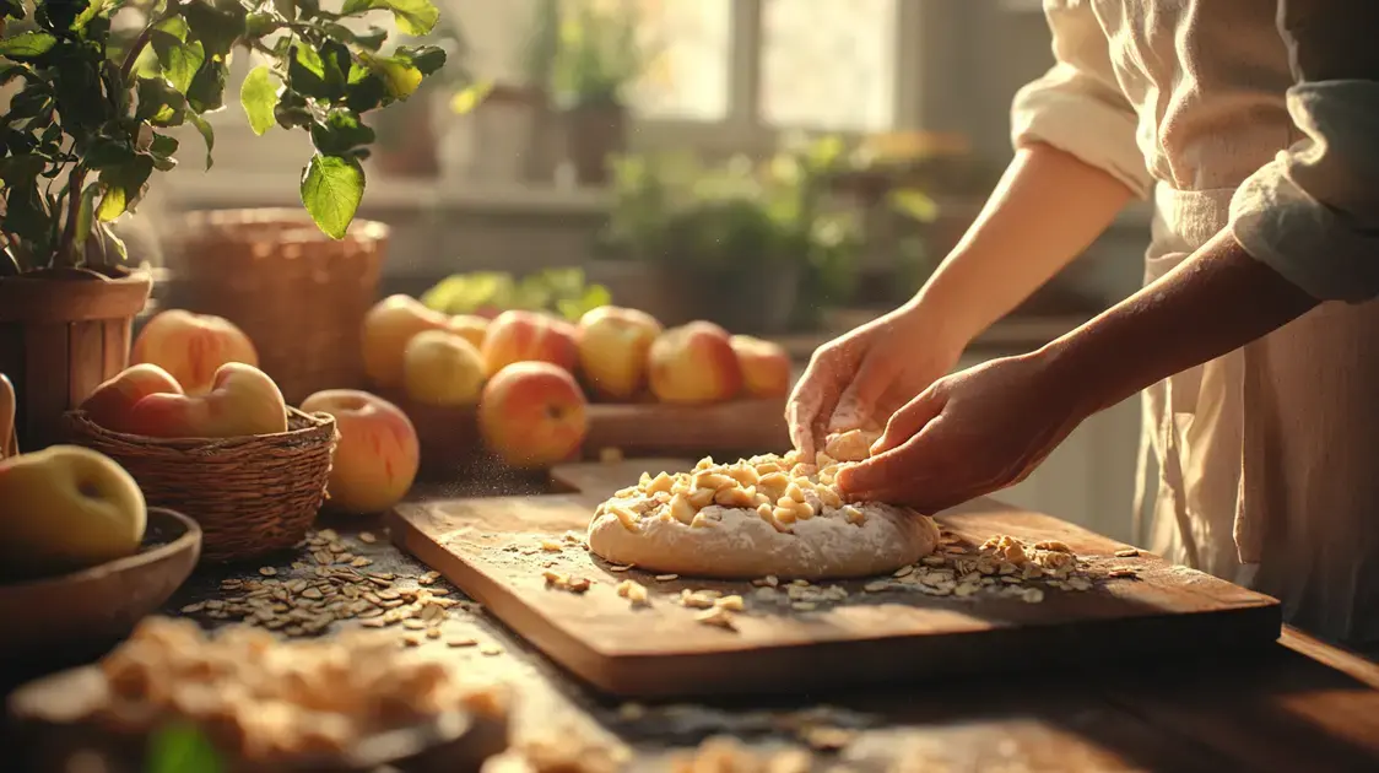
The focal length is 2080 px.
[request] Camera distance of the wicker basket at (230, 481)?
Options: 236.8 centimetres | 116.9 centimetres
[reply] 116.9 centimetres
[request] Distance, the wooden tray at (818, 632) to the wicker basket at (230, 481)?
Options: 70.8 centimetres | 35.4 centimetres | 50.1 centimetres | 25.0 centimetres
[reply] 35.4 centimetres
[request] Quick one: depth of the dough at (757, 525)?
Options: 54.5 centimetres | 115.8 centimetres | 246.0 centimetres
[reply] 115.8 centimetres
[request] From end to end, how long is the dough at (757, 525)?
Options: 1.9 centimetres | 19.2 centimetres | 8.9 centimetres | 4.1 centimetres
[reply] 19.2 centimetres
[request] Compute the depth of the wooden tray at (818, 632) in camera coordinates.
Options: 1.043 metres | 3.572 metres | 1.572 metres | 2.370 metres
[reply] 1.043 metres
